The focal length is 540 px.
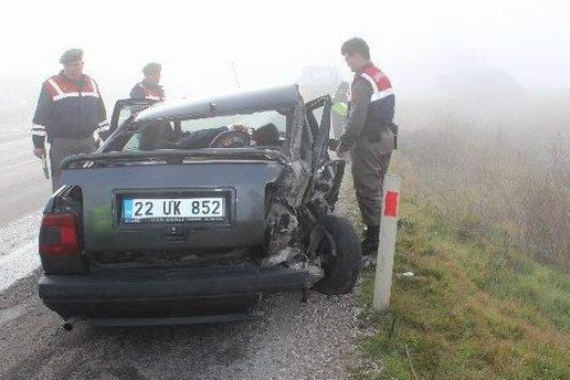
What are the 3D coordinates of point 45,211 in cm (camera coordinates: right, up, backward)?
(-128, -12, -294)

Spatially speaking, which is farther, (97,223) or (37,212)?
(37,212)

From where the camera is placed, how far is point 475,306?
3.85 meters

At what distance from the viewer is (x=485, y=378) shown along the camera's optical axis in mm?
2871

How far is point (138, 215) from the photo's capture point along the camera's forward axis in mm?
2848

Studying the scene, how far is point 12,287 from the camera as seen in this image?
4340mm

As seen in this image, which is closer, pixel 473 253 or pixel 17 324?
pixel 17 324

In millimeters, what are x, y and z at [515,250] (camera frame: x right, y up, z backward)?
(2451, -641, -5752)

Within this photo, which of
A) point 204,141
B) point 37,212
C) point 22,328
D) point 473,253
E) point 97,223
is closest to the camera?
point 97,223

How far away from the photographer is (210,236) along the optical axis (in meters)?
2.85

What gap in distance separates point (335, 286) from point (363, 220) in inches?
56.7

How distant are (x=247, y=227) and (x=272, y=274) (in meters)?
0.28

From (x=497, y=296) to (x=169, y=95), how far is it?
34.3m

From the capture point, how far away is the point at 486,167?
981 cm

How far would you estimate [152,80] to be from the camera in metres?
7.53

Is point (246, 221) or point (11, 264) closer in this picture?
point (246, 221)

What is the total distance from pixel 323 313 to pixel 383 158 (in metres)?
1.75

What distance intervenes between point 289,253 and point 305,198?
1.95 feet

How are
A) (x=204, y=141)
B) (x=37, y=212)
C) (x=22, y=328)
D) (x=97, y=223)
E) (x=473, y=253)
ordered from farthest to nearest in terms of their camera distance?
(x=37, y=212) → (x=473, y=253) → (x=204, y=141) → (x=22, y=328) → (x=97, y=223)

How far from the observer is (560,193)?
20.8 ft

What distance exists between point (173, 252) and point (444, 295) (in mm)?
2089

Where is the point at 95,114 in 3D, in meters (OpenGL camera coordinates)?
(-2.03, 0.81, -5.88)

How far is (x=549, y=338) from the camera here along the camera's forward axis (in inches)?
143
